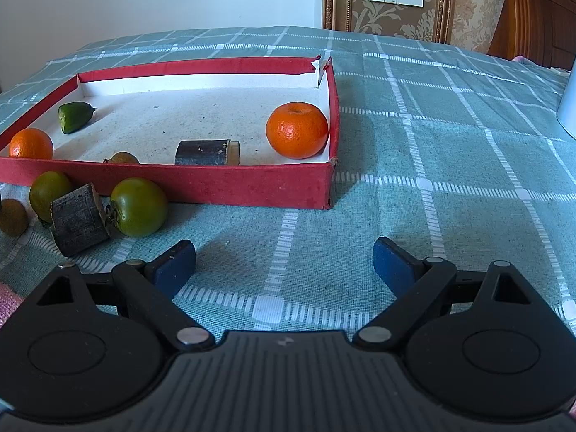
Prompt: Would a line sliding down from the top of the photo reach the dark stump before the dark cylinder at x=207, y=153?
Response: no

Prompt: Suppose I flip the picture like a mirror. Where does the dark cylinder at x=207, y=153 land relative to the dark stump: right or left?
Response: left

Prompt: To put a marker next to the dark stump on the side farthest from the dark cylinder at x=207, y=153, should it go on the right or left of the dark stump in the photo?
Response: left

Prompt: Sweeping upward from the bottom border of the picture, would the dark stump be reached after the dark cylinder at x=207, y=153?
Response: no

